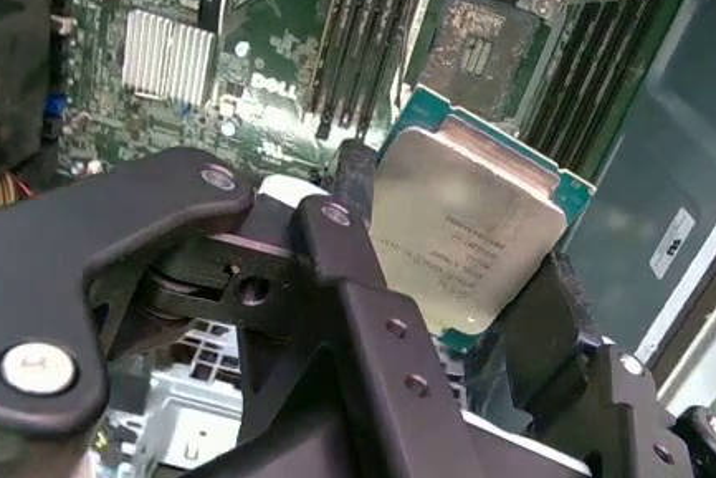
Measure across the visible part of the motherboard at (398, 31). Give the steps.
Actual size ~ 31.8 cm
Edges: (66, 31), (663, 31)
Size in the image = 663 - 66 = 597 px
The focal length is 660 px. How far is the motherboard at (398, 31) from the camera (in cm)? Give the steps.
Distance from the camera = focal length * actual size / size in the image = 660 * 31.8 / 597 = 35.2 cm
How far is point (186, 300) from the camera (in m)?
0.099
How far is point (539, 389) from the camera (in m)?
0.129
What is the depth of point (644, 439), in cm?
9.3
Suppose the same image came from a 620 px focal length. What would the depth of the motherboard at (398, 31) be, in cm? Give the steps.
Distance from the camera = focal length * actual size / size in the image = 620 * 31.8 / 597 = 33.0 cm
